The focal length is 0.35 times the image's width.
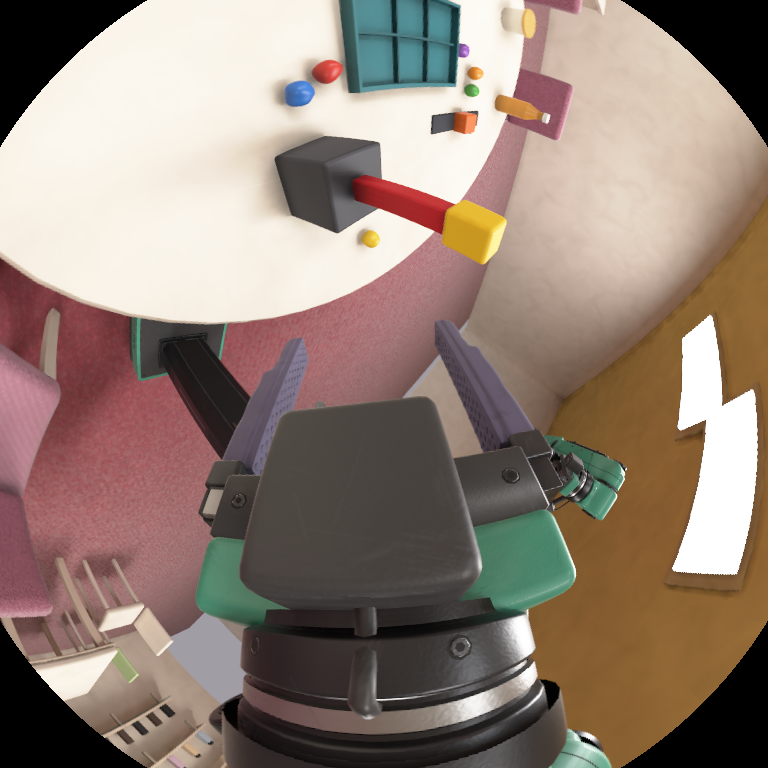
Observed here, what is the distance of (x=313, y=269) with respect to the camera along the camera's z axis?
20.45 inches

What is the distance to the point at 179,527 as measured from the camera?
1.743 meters

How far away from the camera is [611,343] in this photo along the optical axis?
12.726ft

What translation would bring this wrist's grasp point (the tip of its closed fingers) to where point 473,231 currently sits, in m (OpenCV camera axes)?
(0.103, -0.133, 0.077)

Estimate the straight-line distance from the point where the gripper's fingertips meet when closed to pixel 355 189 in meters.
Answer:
0.279

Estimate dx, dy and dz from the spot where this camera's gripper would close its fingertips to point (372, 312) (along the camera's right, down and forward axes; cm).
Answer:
(-9.7, -63.3, 228.4)

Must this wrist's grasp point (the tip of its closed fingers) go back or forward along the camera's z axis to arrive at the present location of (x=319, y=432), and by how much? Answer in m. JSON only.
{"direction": "back", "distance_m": 0.121}

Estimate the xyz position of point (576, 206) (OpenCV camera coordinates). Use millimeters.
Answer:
(2832, -2612, 2683)

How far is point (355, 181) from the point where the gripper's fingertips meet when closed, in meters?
0.278

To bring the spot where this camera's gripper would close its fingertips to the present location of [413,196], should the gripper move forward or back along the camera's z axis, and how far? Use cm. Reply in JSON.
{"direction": "forward", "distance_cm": 10.3}

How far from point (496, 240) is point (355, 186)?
0.665 feet

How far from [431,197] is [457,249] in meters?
0.074

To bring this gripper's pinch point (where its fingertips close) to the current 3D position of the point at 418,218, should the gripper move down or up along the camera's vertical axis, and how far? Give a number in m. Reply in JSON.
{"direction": "up", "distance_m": 0.174}

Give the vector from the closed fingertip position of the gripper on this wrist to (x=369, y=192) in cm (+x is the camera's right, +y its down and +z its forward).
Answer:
(-1.0, -22.5, 13.1)

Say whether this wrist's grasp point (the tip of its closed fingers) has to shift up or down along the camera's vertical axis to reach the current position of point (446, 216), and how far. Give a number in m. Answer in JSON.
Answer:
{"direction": "up", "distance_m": 0.154}

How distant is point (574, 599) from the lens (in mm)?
1532

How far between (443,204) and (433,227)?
0.032 m

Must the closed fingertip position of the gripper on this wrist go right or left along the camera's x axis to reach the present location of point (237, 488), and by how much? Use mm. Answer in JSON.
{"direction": "left", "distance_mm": 30}

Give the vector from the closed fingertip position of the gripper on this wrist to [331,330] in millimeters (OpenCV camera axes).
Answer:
(-406, -396, 1931)

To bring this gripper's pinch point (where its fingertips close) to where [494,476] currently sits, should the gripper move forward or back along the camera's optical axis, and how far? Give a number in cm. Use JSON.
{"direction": "back", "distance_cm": 10.8}
